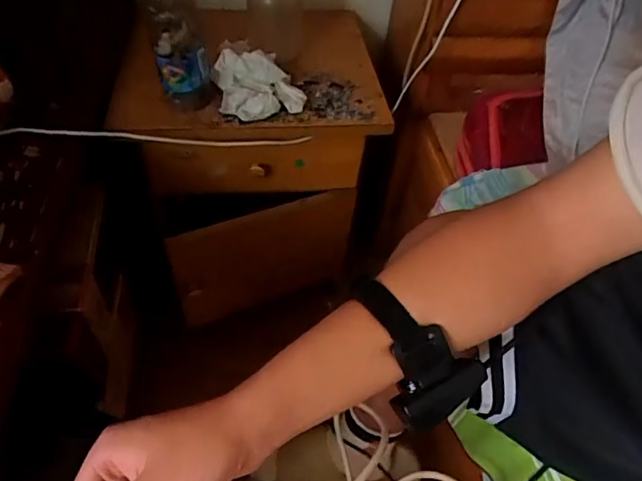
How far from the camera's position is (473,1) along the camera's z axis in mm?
677

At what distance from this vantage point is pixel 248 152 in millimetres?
667

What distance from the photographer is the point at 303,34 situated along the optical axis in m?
0.729

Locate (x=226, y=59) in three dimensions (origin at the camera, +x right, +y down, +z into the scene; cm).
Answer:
(-12.5, -23.7, 61.3)

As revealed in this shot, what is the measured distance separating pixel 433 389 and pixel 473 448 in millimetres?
251

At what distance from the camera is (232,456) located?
26.4 cm

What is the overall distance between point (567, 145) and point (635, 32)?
19.7 cm

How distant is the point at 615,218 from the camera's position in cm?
30.1

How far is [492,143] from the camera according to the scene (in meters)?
0.737

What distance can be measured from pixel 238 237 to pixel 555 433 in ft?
1.556

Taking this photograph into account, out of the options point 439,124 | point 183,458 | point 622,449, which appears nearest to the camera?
point 183,458

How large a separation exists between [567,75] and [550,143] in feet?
0.382

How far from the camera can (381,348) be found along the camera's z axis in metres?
0.306

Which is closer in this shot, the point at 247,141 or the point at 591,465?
the point at 591,465

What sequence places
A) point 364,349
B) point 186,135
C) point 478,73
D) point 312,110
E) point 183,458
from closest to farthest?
point 183,458, point 364,349, point 186,135, point 312,110, point 478,73

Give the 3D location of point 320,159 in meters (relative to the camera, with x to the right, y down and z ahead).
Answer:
(-0.002, -0.126, 0.726)

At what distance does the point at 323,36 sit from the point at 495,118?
0.294m

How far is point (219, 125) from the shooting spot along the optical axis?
0.631 metres

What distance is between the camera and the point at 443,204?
70.1 cm

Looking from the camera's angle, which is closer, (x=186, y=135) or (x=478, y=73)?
(x=186, y=135)

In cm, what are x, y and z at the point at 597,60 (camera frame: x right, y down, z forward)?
(39.4, -25.7, 69.3)

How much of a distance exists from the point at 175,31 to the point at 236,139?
0.150 meters

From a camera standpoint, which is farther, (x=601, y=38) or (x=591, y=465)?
(x=601, y=38)
